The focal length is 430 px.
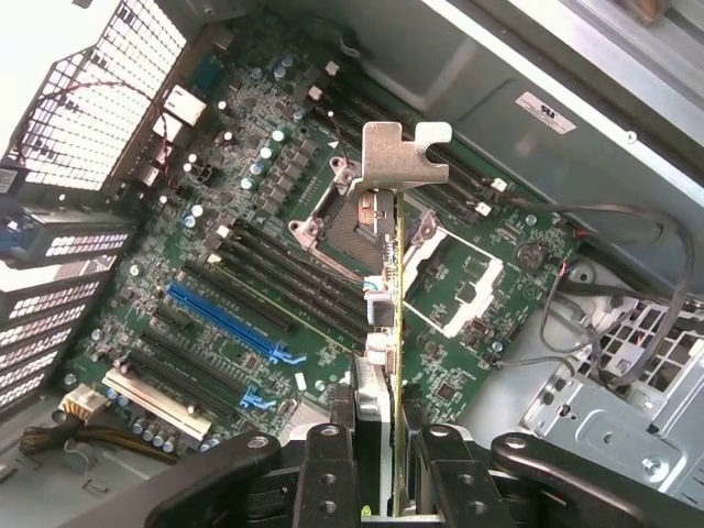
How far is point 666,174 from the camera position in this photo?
18.0 cm

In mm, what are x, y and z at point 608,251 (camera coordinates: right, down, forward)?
(203, -14, 338)

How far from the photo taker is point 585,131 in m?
0.205

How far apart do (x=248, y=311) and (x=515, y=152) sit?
0.715 feet

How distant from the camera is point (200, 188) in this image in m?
0.317

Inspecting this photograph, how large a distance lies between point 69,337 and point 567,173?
0.362m

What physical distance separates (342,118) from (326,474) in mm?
271

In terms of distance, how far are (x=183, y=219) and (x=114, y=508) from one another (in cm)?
26.5

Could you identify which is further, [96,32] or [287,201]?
[287,201]

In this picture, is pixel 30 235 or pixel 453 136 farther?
pixel 453 136

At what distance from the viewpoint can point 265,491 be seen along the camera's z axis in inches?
3.97

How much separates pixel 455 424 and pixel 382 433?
0.235 m

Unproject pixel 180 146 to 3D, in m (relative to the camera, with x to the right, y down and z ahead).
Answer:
(-0.121, -0.087, 0.306)

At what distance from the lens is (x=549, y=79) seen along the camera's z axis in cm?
17.3

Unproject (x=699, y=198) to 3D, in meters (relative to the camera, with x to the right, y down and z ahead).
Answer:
(0.148, -0.030, 0.182)

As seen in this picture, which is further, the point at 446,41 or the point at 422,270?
the point at 422,270

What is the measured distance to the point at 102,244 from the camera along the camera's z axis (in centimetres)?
28.1

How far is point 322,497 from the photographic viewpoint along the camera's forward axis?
0.270 feet

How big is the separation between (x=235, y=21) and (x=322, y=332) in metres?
0.229

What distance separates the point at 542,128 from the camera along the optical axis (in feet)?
0.755

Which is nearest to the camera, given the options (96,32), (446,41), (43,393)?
(96,32)

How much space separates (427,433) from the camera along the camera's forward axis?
116 millimetres

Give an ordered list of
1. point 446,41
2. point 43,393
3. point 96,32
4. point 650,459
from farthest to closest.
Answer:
point 43,393
point 650,459
point 446,41
point 96,32
